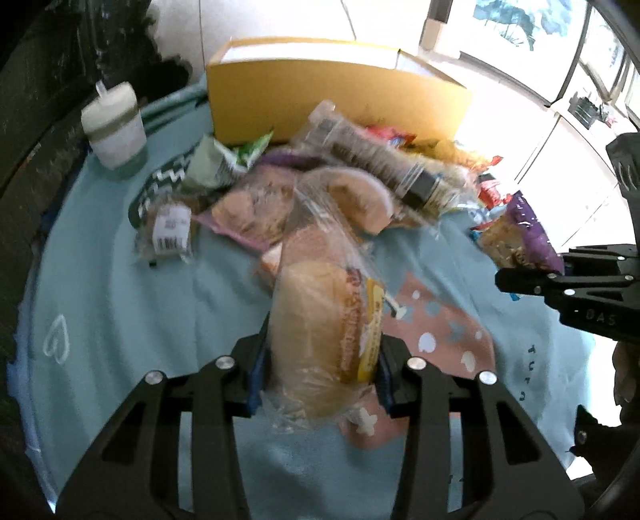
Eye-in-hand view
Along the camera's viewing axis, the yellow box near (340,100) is 22.9 centimeters out.
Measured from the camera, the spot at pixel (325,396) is 7.1 centimeters away.
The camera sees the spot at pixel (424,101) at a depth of 23.6 centimeters.
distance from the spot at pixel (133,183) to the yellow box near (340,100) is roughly 27.4 centimeters
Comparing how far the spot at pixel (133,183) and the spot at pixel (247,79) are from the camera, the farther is the spot at pixel (133,183).
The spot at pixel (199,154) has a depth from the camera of 18.6 centimeters.
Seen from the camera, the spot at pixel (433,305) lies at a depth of 19.2 centimeters.
